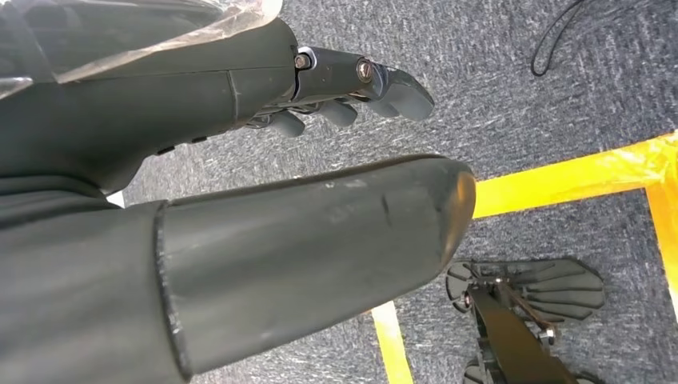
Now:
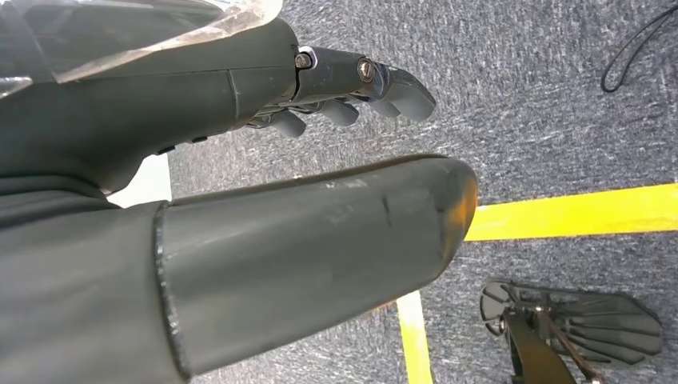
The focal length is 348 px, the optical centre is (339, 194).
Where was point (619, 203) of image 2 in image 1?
[557, 175]
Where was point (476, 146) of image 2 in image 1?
[429, 135]
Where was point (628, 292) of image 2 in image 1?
[573, 255]
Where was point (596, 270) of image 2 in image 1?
[544, 239]
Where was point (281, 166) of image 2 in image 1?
[241, 173]
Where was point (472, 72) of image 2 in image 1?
[418, 66]
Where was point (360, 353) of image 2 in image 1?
[336, 351]
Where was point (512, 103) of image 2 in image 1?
[457, 93]
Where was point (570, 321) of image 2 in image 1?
[527, 288]
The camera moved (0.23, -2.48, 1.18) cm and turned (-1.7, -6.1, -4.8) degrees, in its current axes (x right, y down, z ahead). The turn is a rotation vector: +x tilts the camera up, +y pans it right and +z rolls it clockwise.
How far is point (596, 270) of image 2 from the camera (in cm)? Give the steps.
Same point in image 1: (544, 239)
Lens distortion: small
Without the rotation = (544, 239) rotated by (1.7, 6.1, 4.8) degrees = (592, 251)
Disparity in y = 251 − 270 = -19 px
Pixels from centre = 251 − 194 = 57 px
Depth = (focal length × move down − pixels from centre × move ahead) / disparity = (348 × (-2.48) − 57 × 1.18) / (-19) = (-863.04 − 67.26) / (-19) = -930.3 / (-19) = 49.0 cm
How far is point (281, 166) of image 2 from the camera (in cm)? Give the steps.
Same point in image 1: (241, 173)
Lens distortion: small
Without the rotation = (241, 173) rotated by (1.7, 6.1, 4.8) degrees = (282, 157)
Disparity in y = 157 − 166 = -9 px, too small to triangulate
Estimated depth ≈ 95.9 cm
